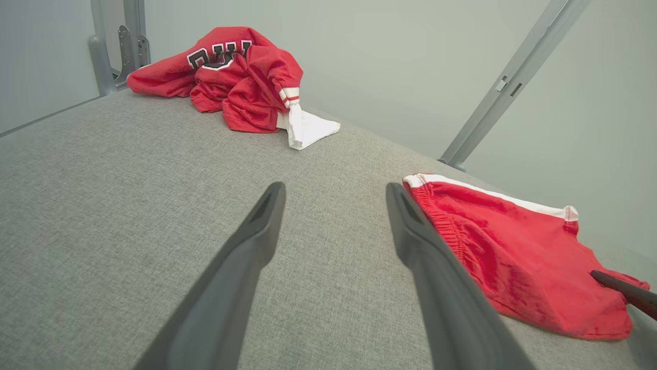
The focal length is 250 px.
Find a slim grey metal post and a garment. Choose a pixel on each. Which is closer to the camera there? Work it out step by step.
Slim grey metal post: pixel (560, 16), depth ≈ 51.4 cm
Garment: pixel (238, 75), depth ≈ 31.0 cm
Comparison: 31.0 < 51.4
Closer to the camera: garment
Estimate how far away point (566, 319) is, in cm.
20.9
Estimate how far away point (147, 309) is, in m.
0.15
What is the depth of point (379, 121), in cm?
73.1
